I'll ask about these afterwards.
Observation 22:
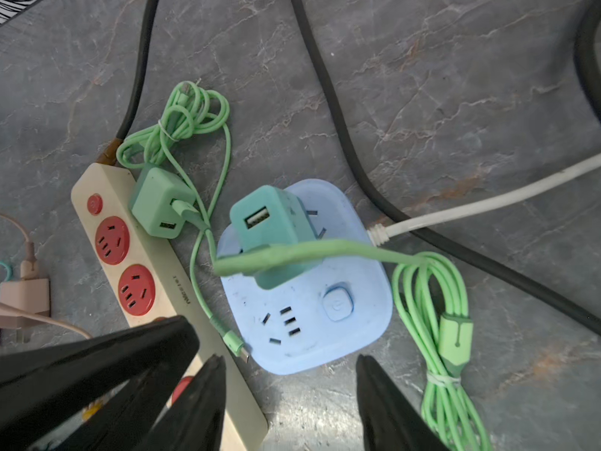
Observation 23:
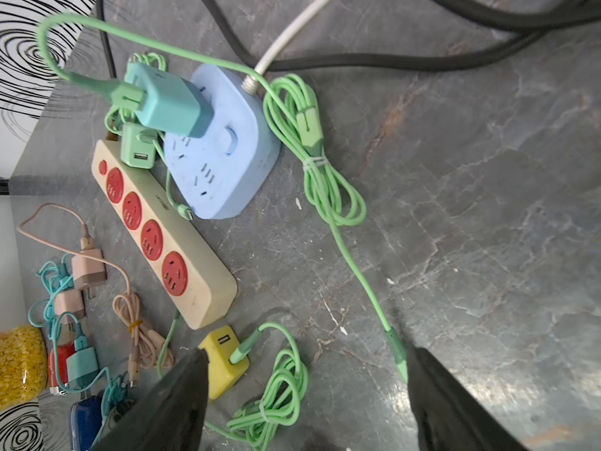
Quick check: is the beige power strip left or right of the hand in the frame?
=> Left
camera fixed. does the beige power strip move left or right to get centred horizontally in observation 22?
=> Right
